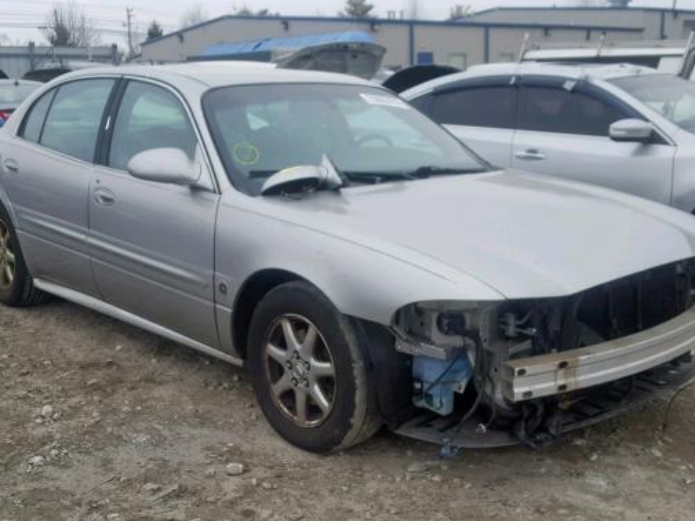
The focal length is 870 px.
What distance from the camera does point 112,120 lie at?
15.4ft

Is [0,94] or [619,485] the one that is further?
[0,94]

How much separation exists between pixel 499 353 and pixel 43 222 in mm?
3048

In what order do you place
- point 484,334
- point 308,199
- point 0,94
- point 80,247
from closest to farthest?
1. point 484,334
2. point 308,199
3. point 80,247
4. point 0,94

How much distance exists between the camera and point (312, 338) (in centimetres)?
349

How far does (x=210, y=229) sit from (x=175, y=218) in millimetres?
274

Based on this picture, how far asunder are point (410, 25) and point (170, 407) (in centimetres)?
3324

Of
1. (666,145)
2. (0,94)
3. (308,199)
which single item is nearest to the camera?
(308,199)

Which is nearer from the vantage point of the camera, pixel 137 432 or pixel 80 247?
pixel 137 432

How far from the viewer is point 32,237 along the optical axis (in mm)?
5224

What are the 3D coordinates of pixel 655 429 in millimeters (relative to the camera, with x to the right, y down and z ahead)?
(1385, 759, 3864)

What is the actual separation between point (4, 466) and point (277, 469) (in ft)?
3.75

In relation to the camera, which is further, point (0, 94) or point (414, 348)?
point (0, 94)

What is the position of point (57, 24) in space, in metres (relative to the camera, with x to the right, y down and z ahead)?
(-19.22, -15.66, 58.40)

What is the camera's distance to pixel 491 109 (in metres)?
7.02

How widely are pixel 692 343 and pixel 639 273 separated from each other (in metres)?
0.45

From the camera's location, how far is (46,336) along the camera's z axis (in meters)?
5.26

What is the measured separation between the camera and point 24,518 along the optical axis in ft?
10.5

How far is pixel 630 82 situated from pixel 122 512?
16.6 feet

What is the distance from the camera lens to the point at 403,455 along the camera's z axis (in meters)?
3.65

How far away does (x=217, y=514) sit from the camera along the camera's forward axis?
3.21 m

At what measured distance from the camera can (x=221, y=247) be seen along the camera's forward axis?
384cm

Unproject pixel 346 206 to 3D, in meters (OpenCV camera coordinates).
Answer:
(0.00, -0.23, 3.69)
